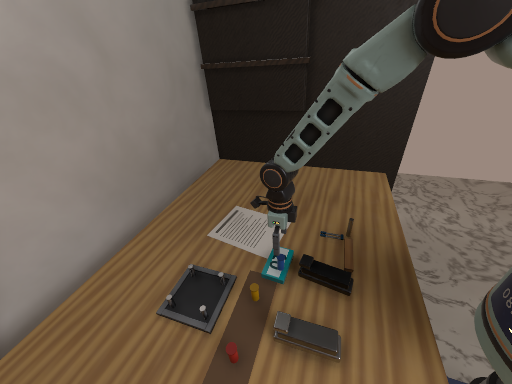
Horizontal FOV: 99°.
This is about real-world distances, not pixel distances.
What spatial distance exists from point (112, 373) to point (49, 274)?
605 millimetres

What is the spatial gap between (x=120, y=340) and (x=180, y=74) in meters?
1.454

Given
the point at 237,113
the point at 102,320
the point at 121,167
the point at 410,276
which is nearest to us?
the point at 102,320

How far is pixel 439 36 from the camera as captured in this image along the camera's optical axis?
255 mm

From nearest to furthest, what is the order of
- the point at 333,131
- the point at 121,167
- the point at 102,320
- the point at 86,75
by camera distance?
the point at 333,131 < the point at 102,320 < the point at 86,75 < the point at 121,167

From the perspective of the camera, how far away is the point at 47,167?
0.823 meters

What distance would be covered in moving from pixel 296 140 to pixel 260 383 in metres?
0.534

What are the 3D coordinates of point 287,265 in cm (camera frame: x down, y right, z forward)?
(24.1, 10.3, 71.8)

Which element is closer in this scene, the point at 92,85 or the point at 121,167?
the point at 92,85

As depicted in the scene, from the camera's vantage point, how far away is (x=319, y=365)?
1.662ft

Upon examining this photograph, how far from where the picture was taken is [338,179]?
3.909ft

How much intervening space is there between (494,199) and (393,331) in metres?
2.462

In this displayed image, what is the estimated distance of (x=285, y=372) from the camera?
0.500 meters

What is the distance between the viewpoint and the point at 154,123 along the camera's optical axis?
50.50 inches

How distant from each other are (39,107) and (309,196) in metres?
1.123

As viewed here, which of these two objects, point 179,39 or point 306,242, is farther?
point 179,39

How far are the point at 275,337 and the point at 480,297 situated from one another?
154.4 cm

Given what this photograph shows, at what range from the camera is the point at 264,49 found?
1422 mm

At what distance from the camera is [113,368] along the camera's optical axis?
529 millimetres

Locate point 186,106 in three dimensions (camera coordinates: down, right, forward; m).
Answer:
(-0.599, -0.487, 1.535)

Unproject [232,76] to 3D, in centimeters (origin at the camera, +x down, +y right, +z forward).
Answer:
(-83.2, -16.9, 157.8)

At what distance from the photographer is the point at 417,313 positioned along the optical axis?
0.587m
